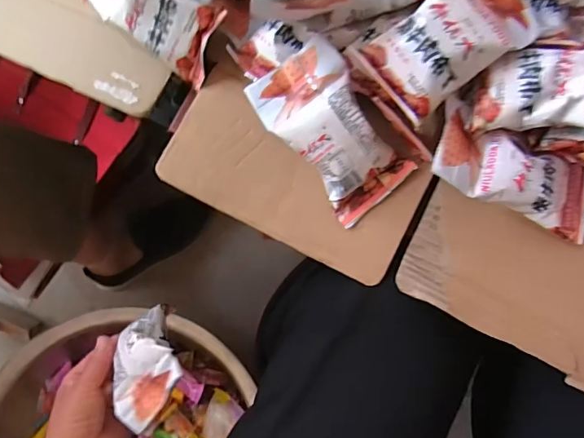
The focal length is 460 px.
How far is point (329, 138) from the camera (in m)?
0.352
